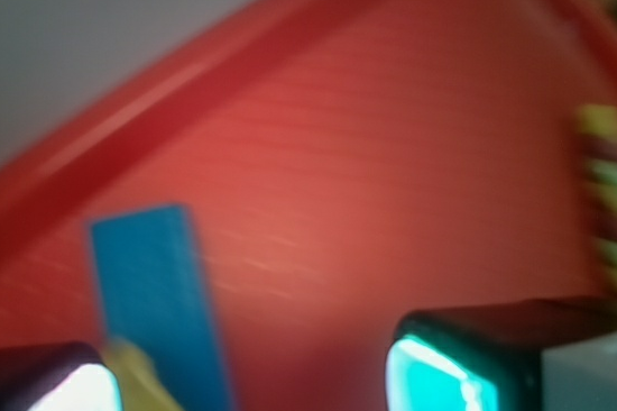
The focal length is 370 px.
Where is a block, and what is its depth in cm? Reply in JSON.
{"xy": [165, 310], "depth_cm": 10.5}
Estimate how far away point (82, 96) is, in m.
0.103
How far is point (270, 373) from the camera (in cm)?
10.8
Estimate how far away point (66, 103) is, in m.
0.102
